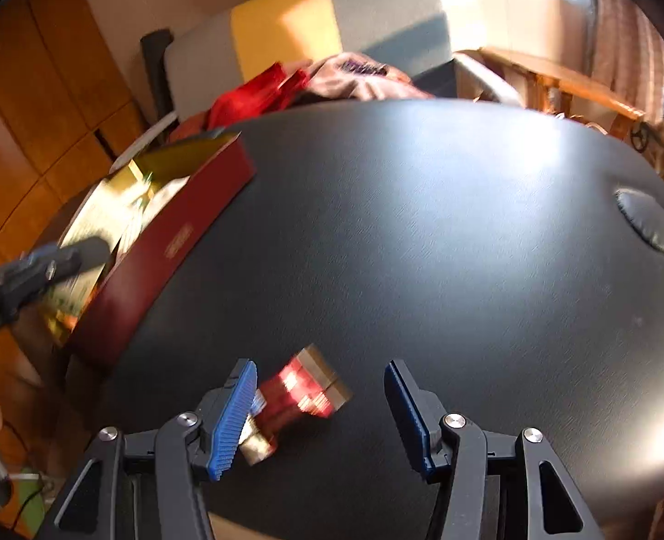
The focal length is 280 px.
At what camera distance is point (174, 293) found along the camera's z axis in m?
0.220

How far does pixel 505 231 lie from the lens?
0.197m

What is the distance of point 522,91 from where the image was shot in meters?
0.785

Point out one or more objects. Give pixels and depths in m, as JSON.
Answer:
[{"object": "red candy", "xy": [293, 405], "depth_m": 0.120}, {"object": "black worktop", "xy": [410, 244], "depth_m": 0.205}]

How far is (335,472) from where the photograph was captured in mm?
119

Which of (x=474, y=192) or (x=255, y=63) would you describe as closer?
(x=474, y=192)

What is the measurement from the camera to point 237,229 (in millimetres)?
255

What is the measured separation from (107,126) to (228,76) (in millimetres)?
802

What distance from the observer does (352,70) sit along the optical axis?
1.964 ft

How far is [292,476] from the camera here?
0.120 meters

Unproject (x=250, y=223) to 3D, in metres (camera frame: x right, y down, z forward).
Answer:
(-0.077, -0.044, 0.257)

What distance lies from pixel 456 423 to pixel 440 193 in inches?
8.27

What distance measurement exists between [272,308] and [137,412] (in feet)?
0.447

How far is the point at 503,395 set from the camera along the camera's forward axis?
0.410ft

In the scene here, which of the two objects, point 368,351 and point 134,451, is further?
point 368,351

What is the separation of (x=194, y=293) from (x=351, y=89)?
53.0 cm

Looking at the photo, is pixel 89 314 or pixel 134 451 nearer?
pixel 134 451

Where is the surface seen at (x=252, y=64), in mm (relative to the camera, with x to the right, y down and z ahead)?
(-277, -765, 806)
